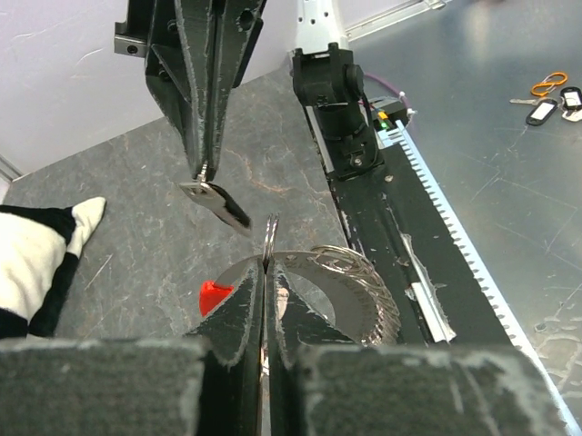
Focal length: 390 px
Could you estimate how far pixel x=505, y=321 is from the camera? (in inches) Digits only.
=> 15.5
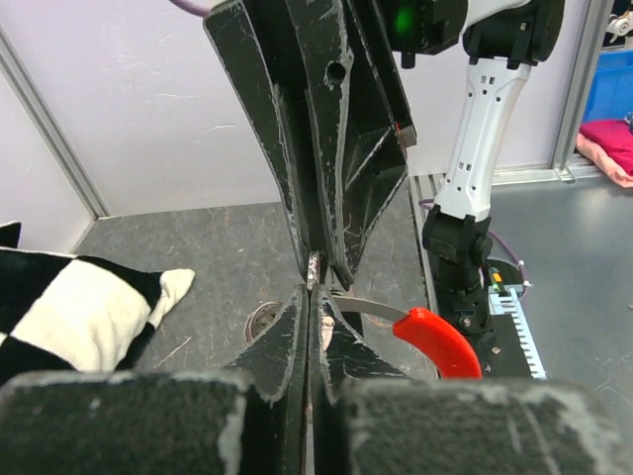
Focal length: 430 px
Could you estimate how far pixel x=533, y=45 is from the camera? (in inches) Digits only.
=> 17.7
